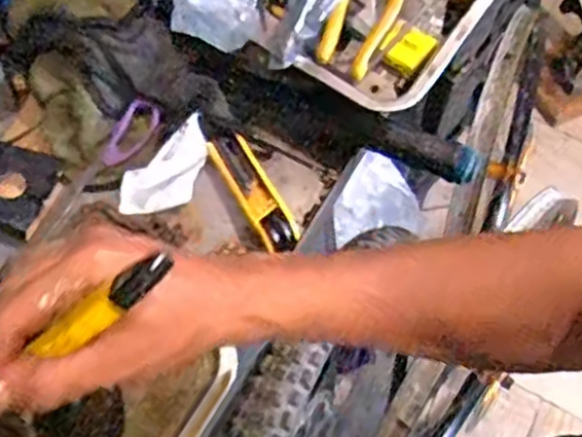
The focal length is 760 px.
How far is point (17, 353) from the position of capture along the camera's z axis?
14.80 inches

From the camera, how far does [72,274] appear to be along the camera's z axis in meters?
0.380

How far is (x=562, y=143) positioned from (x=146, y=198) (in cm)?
124.3

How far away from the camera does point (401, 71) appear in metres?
0.683

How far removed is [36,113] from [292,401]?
379mm

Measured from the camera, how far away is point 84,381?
1.232ft

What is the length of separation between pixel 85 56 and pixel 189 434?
33.4cm

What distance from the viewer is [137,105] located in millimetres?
690

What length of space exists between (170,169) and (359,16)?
221 mm

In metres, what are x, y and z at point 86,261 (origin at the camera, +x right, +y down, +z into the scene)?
(-0.100, 0.020, 0.381)

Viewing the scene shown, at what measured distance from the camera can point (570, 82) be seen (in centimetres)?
169.2

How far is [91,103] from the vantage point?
0.685 meters

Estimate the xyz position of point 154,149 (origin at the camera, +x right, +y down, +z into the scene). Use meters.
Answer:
(-0.122, -0.064, 0.685)

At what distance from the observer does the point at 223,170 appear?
681 mm

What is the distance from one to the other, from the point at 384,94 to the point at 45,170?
0.307 metres

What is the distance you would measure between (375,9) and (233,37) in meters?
0.143

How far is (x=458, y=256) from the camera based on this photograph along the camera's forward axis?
452 mm

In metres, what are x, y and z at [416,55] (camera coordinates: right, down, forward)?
(0.117, -0.152, 0.683)
